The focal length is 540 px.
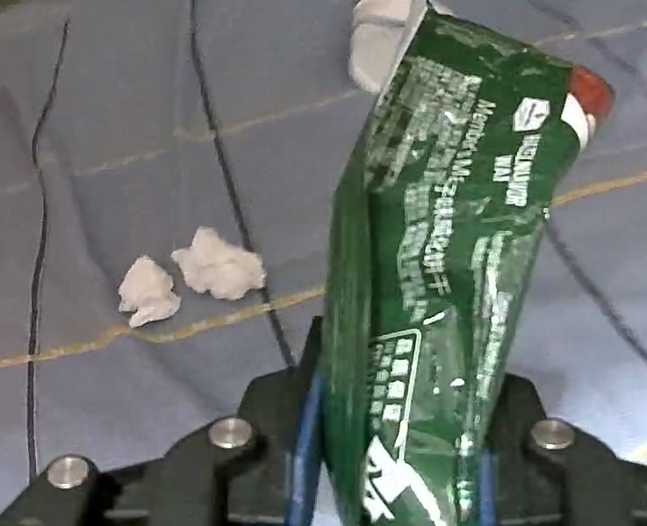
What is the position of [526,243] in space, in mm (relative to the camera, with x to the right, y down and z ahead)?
(34, -3, 86)

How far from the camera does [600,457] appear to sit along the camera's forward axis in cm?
6.9

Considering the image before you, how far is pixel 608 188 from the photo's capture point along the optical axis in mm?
309

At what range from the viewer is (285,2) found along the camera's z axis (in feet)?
1.624

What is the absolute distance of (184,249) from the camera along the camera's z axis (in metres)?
0.298

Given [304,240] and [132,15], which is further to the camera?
[132,15]

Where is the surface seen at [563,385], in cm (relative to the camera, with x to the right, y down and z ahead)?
(11.5, 6.3, 24.2)

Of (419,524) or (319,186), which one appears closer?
(419,524)

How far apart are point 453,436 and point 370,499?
18mm

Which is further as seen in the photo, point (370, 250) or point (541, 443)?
point (370, 250)

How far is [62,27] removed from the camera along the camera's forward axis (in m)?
0.538

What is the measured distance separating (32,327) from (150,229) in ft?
0.331

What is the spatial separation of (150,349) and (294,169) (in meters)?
0.150

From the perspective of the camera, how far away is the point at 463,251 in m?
0.089

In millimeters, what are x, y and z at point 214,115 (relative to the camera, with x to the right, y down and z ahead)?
(-85, -111, 399)

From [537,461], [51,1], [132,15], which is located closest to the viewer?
[537,461]

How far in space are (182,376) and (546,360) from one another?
0.609 ft

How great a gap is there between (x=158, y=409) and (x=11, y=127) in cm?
32.3

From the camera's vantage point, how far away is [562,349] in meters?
0.253

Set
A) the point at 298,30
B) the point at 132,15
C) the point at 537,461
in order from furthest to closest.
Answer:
the point at 132,15
the point at 298,30
the point at 537,461

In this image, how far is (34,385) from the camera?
27.8 cm

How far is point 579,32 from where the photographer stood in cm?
41.2

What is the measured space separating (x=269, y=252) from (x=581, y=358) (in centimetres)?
18.2
